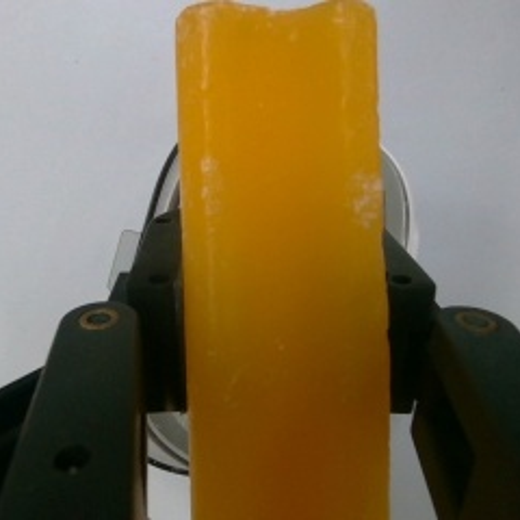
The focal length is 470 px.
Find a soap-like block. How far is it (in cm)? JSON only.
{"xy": [278, 122], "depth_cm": 7.7}
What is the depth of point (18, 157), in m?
0.225
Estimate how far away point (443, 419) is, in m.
0.074
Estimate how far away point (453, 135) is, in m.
0.201
